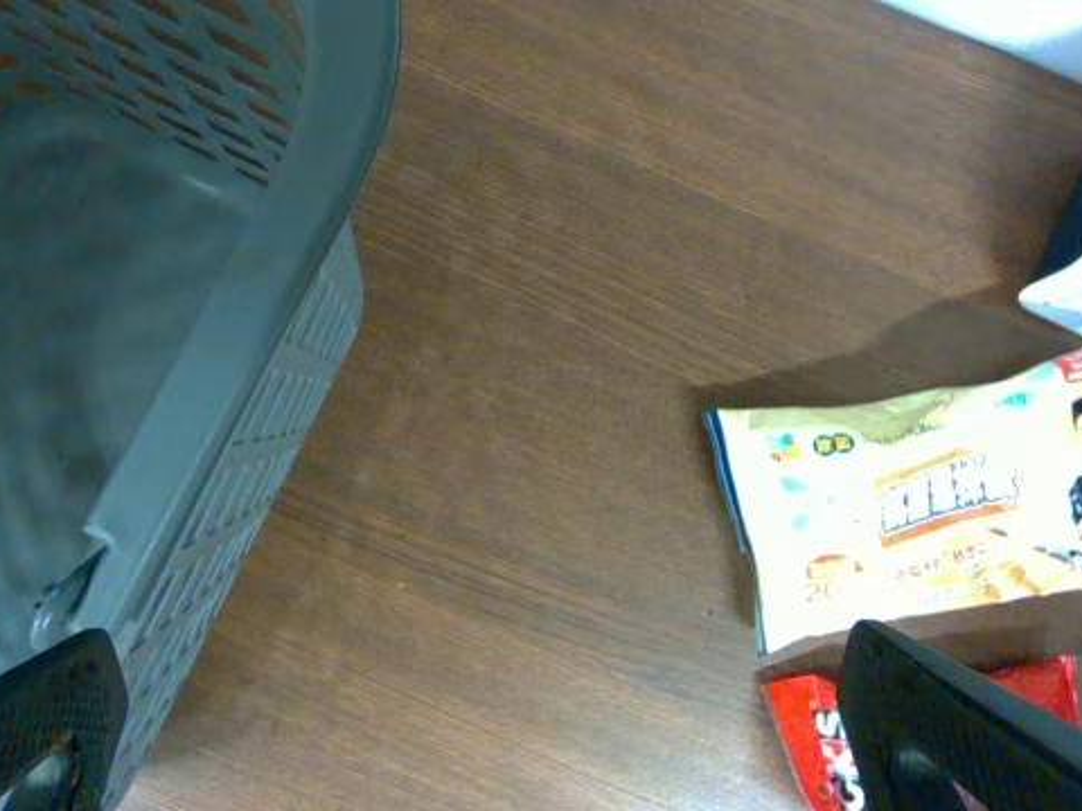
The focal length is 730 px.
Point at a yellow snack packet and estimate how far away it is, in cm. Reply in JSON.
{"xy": [943, 498], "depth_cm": 38.6}
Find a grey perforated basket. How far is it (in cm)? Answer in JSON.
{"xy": [66, 167], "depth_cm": 40.3}
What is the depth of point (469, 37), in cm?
43.3
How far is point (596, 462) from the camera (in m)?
0.422
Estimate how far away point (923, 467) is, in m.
0.390
